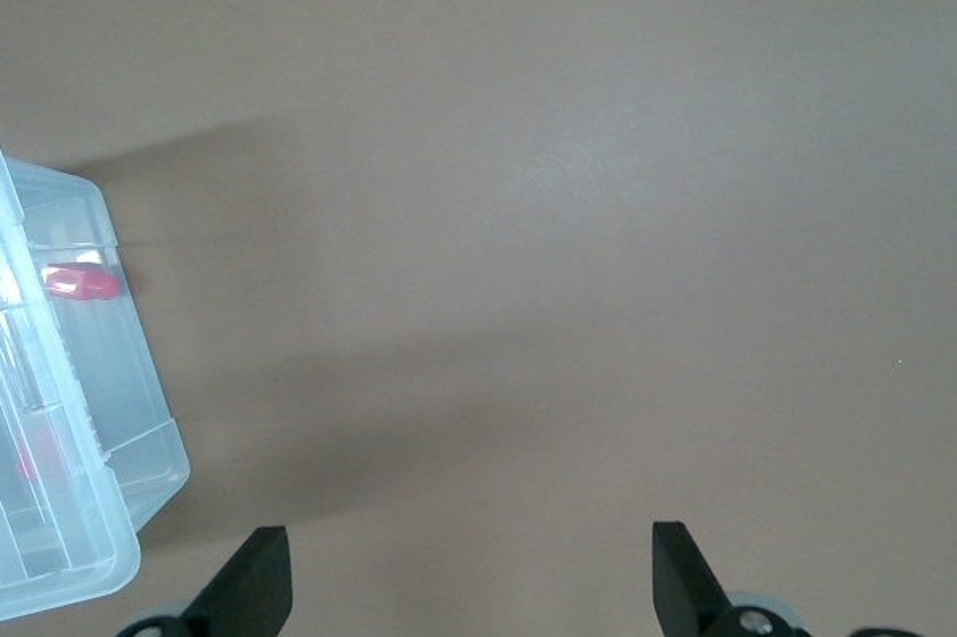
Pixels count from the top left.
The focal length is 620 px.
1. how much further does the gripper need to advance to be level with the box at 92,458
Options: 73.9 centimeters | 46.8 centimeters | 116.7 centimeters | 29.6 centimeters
29.6 centimeters
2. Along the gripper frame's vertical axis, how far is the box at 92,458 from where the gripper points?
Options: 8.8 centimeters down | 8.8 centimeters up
8.8 centimeters down
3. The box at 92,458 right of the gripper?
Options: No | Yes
No
